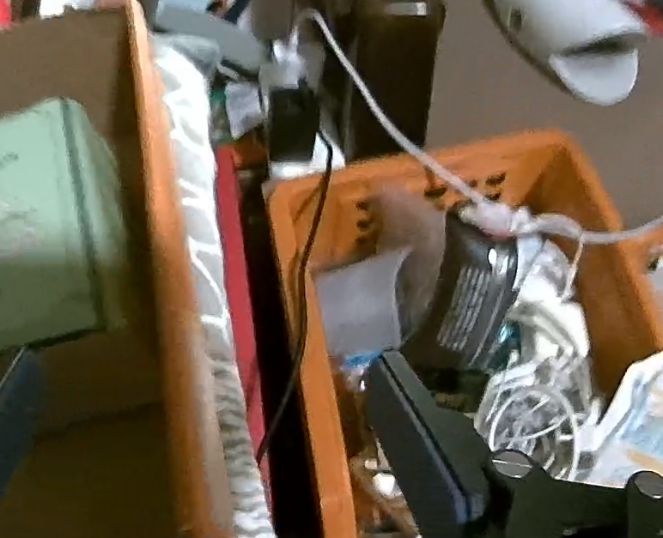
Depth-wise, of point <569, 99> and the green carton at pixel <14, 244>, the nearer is the green carton at pixel <14, 244>.
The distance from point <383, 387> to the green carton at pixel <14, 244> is 13.6 centimeters.
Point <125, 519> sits 18.6 centimeters from the camera.
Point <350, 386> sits 35.5 centimeters from the camera.
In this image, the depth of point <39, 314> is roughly 14.9 centimeters.
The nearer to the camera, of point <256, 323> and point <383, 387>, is point <383, 387>.
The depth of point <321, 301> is 33.0 centimeters.
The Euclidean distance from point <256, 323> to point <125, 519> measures 20.8 centimeters.
